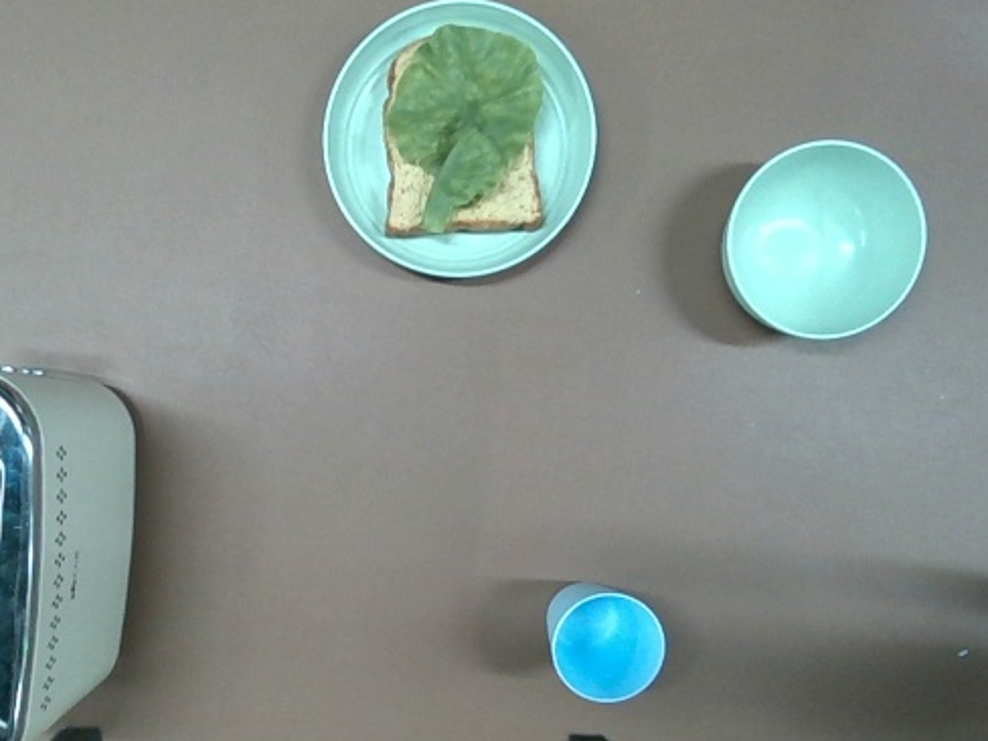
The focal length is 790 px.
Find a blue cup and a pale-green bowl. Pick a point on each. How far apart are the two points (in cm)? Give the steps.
Blue cup: pixel (606, 638), depth ≈ 59.8 cm
Pale-green bowl: pixel (827, 233), depth ≈ 57.7 cm
Difference in the image plane ≈ 34.3 cm
Depth difference = 59.8 − 57.7 = 2.1 cm
Total distance = √(difference in the image plane² + depth difference²) = √(34.3² + 2.1²) = 34.4 cm
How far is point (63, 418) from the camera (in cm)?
49.5
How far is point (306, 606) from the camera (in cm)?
63.1
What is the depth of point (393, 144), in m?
0.576
